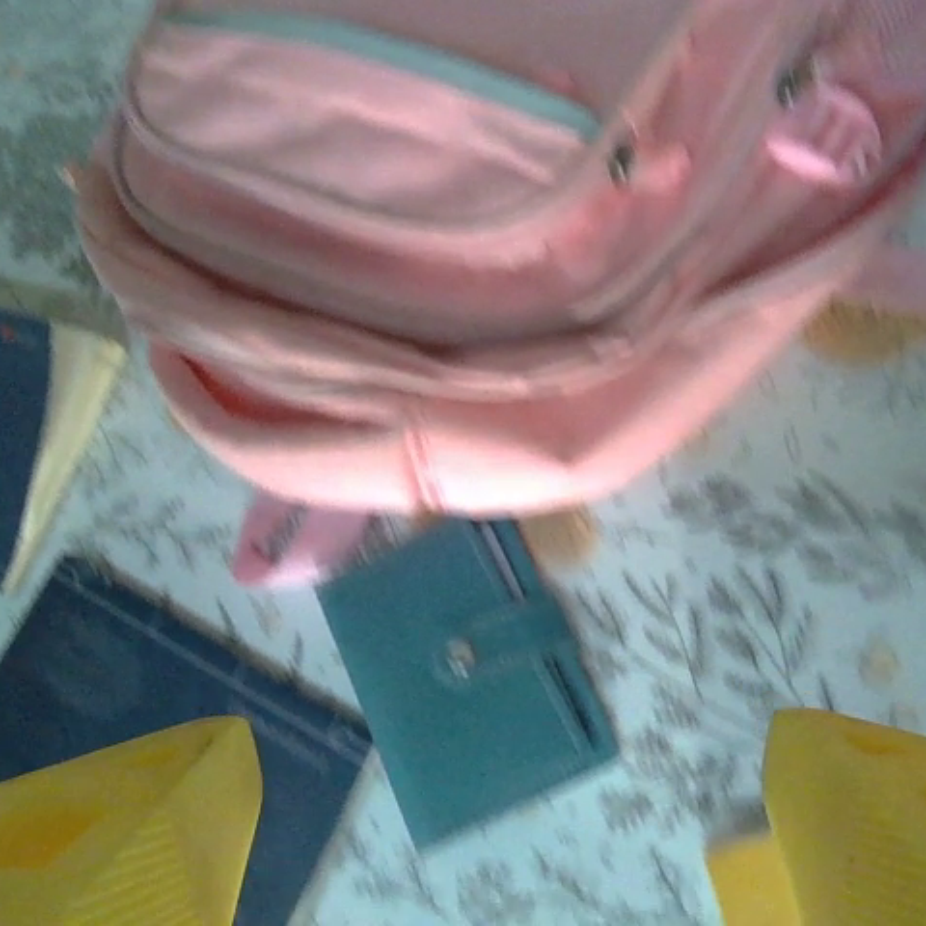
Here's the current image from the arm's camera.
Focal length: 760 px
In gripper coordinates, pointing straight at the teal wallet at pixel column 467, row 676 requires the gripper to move down.
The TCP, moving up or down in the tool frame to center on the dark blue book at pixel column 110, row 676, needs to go 15 centimeters down.
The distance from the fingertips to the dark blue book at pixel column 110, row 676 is 29 centimeters.
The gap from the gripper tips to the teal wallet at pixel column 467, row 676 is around 18 centimeters.
